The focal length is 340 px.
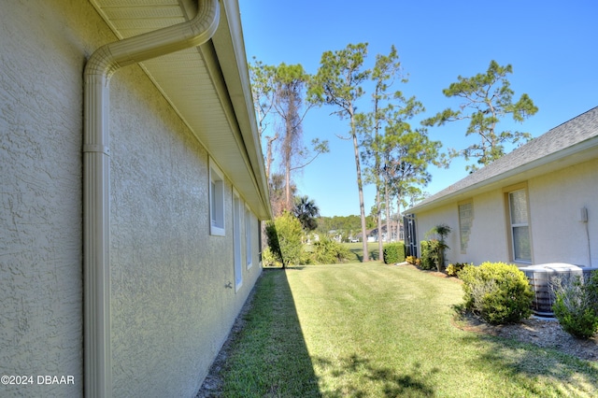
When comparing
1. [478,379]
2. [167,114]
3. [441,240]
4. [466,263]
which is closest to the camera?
[167,114]

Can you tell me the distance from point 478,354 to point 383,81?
2673cm

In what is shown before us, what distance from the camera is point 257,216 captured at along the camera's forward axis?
16.5m

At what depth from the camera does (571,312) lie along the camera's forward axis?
4.51 metres

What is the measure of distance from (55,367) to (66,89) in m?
1.19

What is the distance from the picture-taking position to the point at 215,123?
147 inches

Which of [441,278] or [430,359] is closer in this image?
[430,359]

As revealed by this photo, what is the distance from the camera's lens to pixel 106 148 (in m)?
1.72

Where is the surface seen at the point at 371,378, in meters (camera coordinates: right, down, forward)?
(0.83, 2.06, 3.90)

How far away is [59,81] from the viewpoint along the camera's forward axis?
1491mm

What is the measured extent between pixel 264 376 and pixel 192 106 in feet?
10.3

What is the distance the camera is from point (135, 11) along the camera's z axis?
192 cm

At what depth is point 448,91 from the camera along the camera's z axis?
26.8 meters

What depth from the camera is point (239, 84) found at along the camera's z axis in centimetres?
285

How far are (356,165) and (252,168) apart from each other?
21967mm

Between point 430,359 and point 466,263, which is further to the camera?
point 466,263

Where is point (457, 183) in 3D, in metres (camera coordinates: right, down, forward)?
(6.85, -0.67, 14.77)

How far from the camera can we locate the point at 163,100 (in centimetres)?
298

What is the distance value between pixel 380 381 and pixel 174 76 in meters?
3.73

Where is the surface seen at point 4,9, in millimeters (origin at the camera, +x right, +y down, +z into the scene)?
(-1040, -667, 1203)

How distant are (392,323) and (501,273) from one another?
2.01 m

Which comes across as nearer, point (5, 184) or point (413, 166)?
point (5, 184)

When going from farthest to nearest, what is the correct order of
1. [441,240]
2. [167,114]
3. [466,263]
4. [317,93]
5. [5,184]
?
[317,93] > [441,240] > [466,263] > [167,114] > [5,184]
